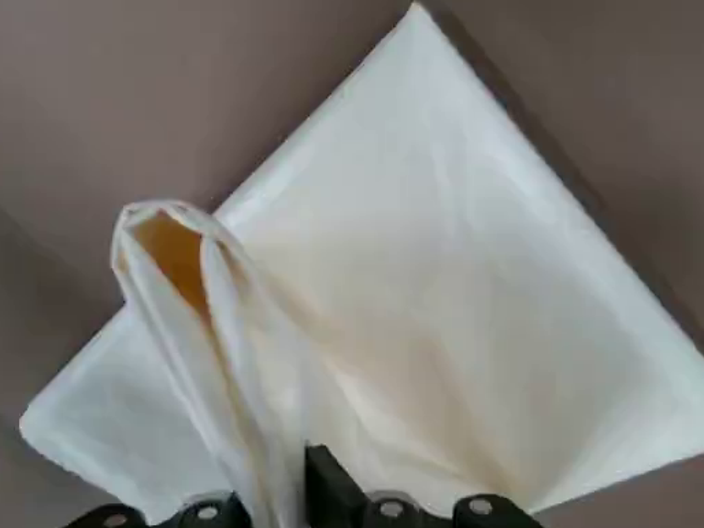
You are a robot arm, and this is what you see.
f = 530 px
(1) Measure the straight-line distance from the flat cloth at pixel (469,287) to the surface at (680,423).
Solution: approx 12.9 cm
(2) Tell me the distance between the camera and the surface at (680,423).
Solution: Close to 27.2 cm.
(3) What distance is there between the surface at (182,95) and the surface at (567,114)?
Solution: roughly 18.1 cm
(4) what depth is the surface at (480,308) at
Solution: Maybe 27.2 cm.
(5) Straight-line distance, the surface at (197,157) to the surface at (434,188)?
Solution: roughly 12.3 cm
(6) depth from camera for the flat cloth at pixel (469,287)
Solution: Depth: 26.9 cm.
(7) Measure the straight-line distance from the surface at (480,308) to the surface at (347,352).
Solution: Approximately 7.5 cm.
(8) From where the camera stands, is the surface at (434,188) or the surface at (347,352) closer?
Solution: The surface at (434,188), by the look of it.
